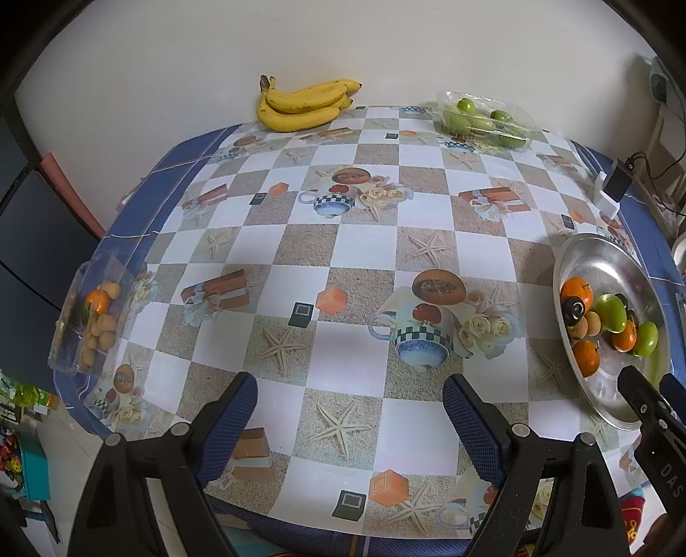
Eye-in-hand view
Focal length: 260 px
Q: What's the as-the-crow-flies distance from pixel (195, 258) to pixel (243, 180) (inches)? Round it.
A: 6 inches
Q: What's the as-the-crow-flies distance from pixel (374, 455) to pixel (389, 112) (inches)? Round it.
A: 23 inches
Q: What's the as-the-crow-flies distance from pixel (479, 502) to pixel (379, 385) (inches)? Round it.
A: 5 inches
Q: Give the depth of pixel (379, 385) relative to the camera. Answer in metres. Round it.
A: 0.21 metres
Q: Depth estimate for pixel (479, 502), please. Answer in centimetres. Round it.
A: 14 centimetres
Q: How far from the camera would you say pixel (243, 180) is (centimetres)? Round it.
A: 38 centimetres
